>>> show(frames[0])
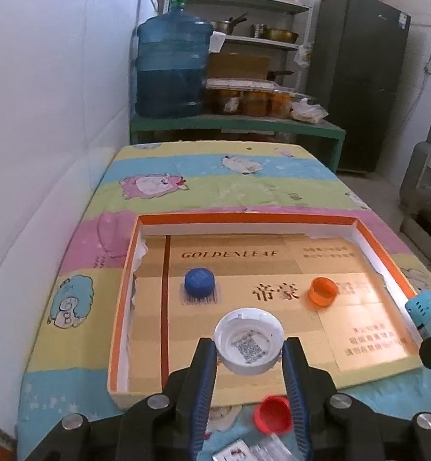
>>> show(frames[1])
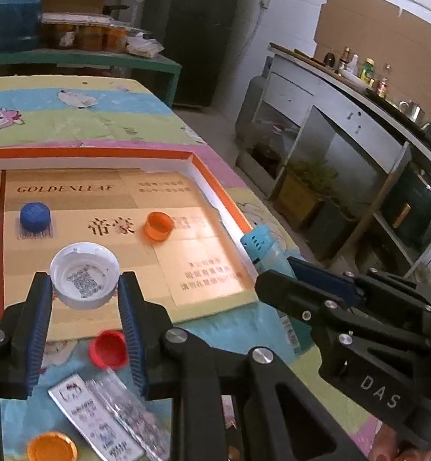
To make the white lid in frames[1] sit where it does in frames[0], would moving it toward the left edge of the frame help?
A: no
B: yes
A
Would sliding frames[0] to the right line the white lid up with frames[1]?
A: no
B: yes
A
